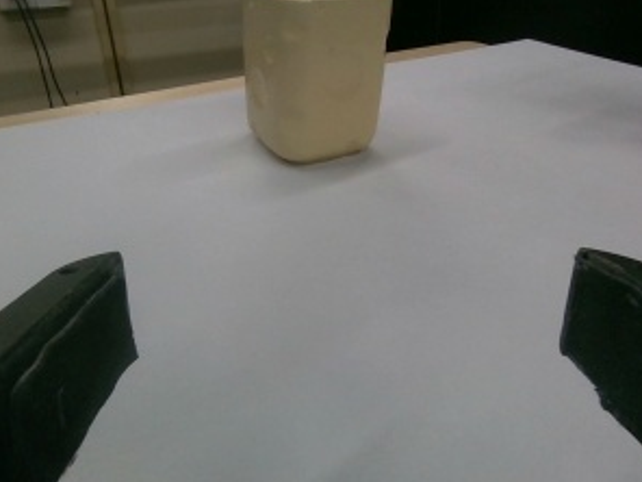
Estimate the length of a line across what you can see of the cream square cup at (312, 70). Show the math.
Physical size ≈ 9.4 cm
Edge pixels: (246, 70), (382, 70)
Apparent size = 382 - 246 = 136 px
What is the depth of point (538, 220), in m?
0.284
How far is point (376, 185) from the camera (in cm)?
31.5
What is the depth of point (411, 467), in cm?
15.7
